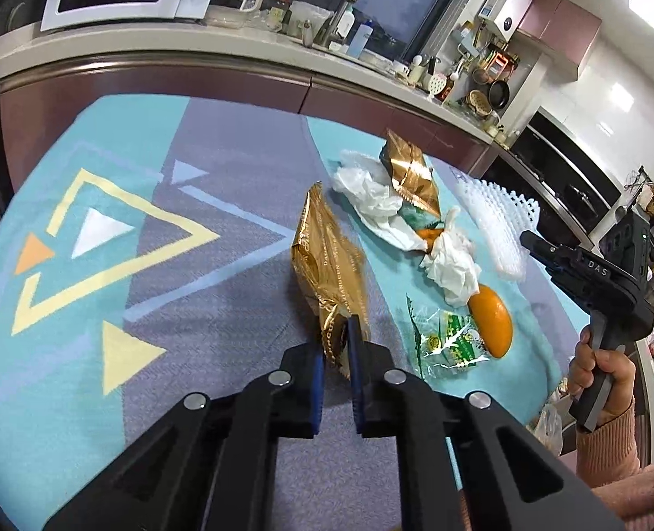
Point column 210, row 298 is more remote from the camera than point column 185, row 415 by 8 centimetres.
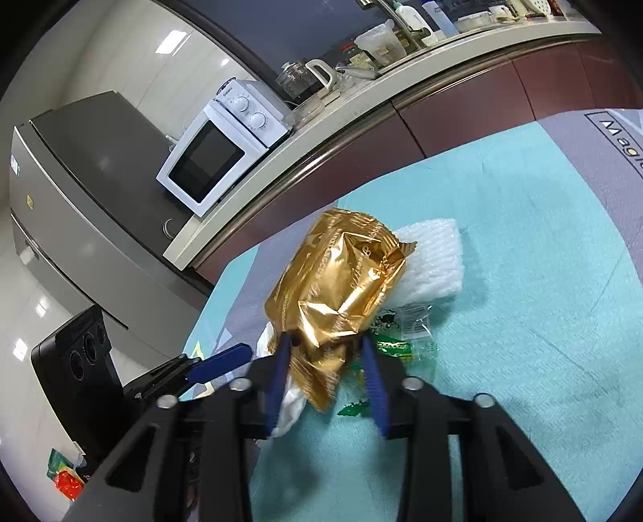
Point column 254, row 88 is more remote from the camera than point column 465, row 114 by 19 centimetres.
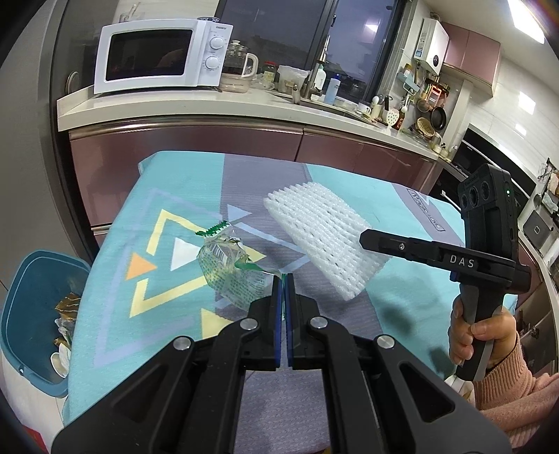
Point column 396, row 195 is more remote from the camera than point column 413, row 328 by 28 centimetres.
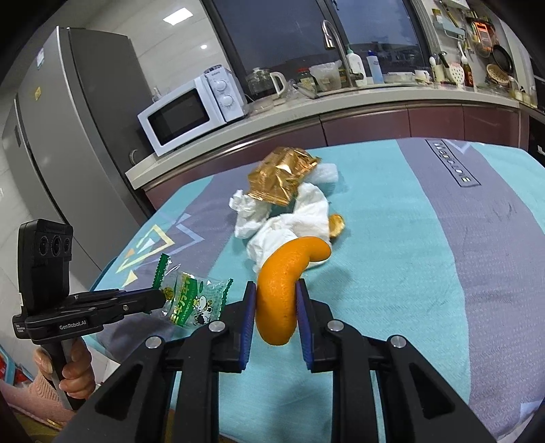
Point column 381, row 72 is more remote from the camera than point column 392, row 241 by 61 centimetres.
